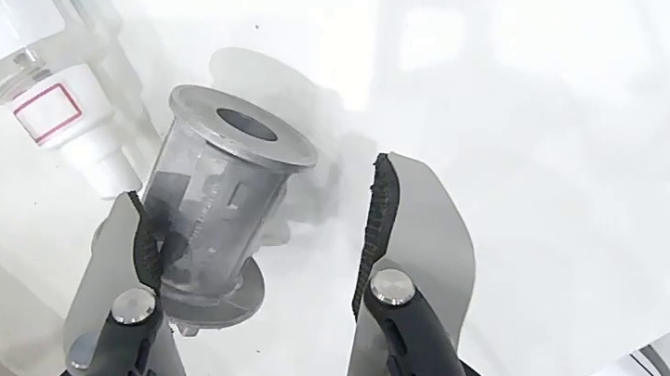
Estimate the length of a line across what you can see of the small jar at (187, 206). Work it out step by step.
Actual size ≈ 3.2 cm
Edge pixels: (145, 190), (264, 235)
Size in pixels = √((264 − 145)² + (235 − 190)²) = 127 px
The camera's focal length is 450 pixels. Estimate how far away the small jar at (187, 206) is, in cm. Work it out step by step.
Distance = focal length × actual size ÷ size in pixels = 450 × 3.2 ÷ 127 = 11.3 cm
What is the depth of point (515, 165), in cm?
14.2
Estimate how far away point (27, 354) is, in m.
0.23
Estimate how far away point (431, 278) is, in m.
0.09
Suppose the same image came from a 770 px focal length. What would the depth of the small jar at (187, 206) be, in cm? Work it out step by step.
Distance = focal length × actual size ÷ size in pixels = 770 × 3.2 ÷ 127 = 19.4 cm
